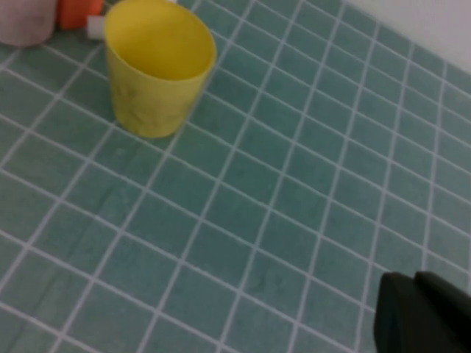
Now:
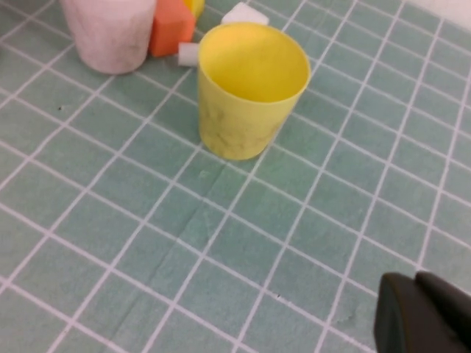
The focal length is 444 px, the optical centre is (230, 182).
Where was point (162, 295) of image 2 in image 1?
[81, 270]
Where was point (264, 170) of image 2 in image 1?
[180, 148]
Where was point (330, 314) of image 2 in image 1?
[242, 281]
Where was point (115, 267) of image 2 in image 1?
[33, 245]
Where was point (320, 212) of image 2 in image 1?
[233, 187]
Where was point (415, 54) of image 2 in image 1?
[319, 37]
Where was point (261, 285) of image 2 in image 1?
[179, 257]
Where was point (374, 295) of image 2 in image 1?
[283, 262]
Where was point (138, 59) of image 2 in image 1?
[45, 32]
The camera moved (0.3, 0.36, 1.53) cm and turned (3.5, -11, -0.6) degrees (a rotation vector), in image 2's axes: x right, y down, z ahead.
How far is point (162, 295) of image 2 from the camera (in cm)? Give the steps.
In image 1: (81, 270)
Lens distortion: small
With the camera's turn undone = (81, 270) rotated by (-3.5, 11, 0.6) degrees = (169, 293)
Parallax in x = 169 - 162 = 7 px, too small to triangulate
Depth by eye ≈ 29.6 cm
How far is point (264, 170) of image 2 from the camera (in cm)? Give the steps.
In image 1: (180, 148)
Lens distortion: small
With the camera's turn undone = (180, 148) rotated by (-3.5, 11, 0.6) degrees = (266, 175)
Parallax in y = 175 - 170 = 5 px, too small to triangulate
Depth by eye ≈ 36.2 cm
